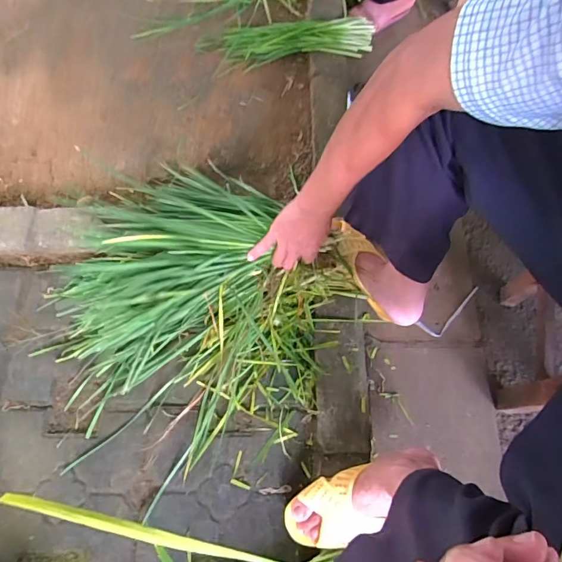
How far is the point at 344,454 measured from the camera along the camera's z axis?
628 millimetres

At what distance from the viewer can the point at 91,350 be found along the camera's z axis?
26.41 inches

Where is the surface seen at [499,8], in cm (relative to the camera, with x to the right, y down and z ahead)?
(14.8, -18.5, 27.4)

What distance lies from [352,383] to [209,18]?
875 millimetres

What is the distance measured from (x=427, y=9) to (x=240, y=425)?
123.8cm

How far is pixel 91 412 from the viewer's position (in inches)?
25.90

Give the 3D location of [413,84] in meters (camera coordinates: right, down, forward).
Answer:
(0.112, -0.167, 0.343)

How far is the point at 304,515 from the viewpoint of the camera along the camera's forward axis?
576 millimetres

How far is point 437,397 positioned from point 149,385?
1.724 ft

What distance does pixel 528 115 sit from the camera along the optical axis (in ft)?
1.023

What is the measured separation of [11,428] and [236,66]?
825 millimetres

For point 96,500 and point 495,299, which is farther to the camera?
point 495,299

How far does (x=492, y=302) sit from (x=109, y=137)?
866 mm

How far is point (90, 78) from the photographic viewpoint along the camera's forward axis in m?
0.894

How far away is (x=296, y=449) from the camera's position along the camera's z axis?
0.640 m

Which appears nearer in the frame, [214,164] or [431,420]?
[431,420]

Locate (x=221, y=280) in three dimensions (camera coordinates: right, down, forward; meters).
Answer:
(-0.093, 0.000, 0.632)

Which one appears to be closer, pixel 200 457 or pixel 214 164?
pixel 200 457

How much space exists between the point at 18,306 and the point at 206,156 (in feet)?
1.455

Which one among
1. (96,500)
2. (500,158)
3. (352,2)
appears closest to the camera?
(500,158)

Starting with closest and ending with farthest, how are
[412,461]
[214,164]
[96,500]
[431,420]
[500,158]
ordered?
[500,158], [412,461], [96,500], [431,420], [214,164]

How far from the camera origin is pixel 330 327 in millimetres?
693

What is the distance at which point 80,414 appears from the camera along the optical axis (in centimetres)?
65.8
